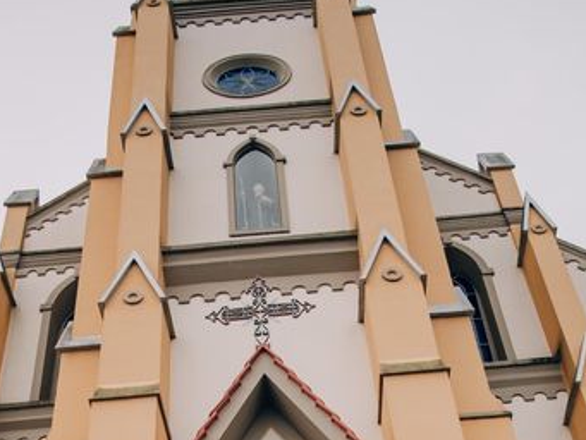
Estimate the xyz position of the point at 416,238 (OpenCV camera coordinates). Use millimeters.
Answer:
(1868, 273, 14619)

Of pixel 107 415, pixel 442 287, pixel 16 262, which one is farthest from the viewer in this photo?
pixel 16 262

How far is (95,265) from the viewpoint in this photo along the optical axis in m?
14.5

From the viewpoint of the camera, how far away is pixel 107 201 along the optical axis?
15.6 m

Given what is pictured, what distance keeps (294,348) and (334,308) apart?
3.11 ft

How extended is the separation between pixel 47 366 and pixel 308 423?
838 cm

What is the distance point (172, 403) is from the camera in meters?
12.4

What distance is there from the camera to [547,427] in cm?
1349

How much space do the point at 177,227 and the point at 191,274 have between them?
1.21 meters

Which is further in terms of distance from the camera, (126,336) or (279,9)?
(279,9)

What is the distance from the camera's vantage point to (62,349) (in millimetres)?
12965

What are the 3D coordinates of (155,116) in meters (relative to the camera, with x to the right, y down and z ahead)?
(-2.21, -1.67, 15.67)

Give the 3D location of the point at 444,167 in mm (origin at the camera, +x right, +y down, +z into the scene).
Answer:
(2779, -961, 17845)

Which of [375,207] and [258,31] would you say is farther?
[258,31]

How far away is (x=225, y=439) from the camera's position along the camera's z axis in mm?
7473

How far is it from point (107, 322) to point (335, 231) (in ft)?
12.4

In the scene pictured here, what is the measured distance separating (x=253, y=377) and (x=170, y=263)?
639 cm

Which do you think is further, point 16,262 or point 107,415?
point 16,262

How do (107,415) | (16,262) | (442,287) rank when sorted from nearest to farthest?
(107,415) → (442,287) → (16,262)

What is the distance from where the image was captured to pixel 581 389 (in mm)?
12848

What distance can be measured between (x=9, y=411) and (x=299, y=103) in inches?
274

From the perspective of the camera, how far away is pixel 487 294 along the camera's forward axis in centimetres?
1546

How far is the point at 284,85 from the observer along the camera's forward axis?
1748 centimetres
